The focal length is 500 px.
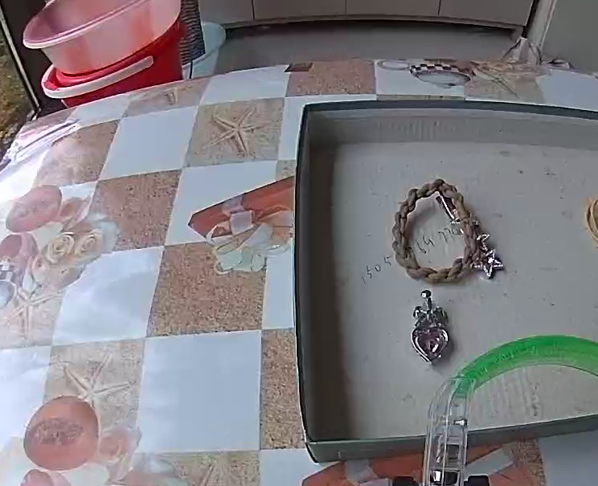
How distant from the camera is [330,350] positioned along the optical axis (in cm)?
23.6

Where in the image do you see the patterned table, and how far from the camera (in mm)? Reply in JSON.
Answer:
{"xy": [194, 377], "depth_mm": 242}

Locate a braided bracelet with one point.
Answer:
[428, 233]

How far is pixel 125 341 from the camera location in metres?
0.26

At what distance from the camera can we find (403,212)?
27.2cm

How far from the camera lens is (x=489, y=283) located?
0.814ft

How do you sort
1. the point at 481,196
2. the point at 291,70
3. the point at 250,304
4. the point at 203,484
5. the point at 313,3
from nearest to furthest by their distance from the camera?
the point at 203,484 < the point at 250,304 < the point at 481,196 < the point at 291,70 < the point at 313,3

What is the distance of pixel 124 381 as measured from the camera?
24.6 centimetres

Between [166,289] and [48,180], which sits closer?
[166,289]

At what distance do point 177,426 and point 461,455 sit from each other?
0.16 meters

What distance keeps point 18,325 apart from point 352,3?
1.45 m

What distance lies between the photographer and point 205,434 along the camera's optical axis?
0.730 feet

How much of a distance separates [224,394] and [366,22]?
5.226 ft

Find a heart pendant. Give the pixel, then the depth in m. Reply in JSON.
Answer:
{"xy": [432, 335], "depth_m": 0.228}

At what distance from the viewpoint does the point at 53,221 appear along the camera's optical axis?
0.33 meters

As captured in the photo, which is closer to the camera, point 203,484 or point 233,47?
point 203,484

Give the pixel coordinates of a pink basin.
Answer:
(114, 8)

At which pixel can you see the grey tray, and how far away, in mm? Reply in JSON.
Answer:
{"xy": [518, 434], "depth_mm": 179}

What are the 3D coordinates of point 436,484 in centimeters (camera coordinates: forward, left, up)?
(10.2, -3.0, -5.6)

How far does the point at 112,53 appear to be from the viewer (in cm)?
93.8

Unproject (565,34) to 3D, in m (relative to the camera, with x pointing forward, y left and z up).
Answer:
(1.278, -0.740, 0.689)

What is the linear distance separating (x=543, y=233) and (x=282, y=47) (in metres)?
1.41
